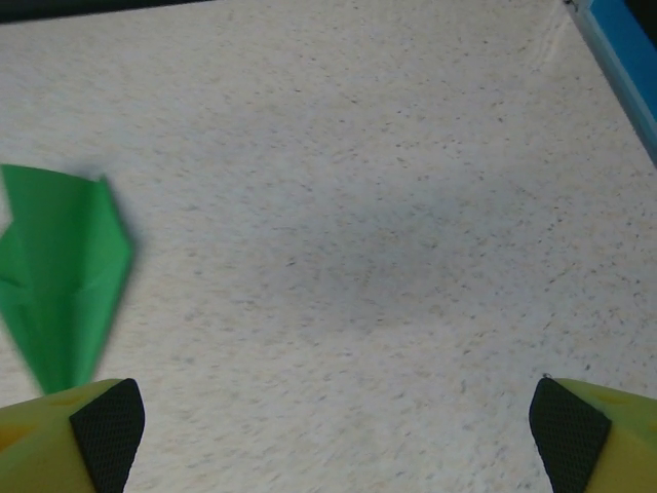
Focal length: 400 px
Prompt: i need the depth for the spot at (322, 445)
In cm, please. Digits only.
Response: 26.0

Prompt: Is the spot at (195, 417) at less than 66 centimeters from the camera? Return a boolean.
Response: True

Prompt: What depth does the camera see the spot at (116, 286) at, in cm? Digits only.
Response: 30.4

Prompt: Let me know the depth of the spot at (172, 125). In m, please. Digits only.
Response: 0.384

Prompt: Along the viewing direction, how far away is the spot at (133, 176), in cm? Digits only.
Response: 36.1

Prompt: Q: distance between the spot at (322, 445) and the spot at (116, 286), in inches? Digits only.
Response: 7.6

